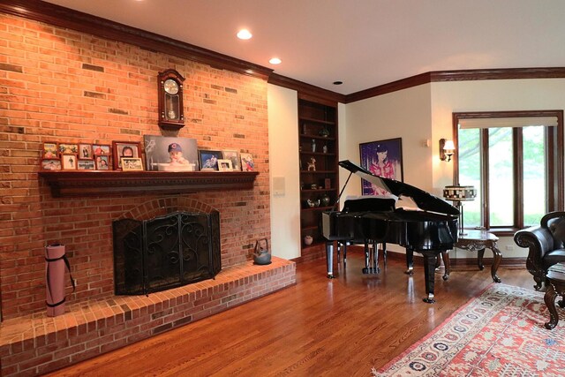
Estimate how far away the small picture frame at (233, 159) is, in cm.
388.3
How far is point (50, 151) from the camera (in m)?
2.645
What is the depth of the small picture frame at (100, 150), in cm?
292.0
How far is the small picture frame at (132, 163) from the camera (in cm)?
303.5
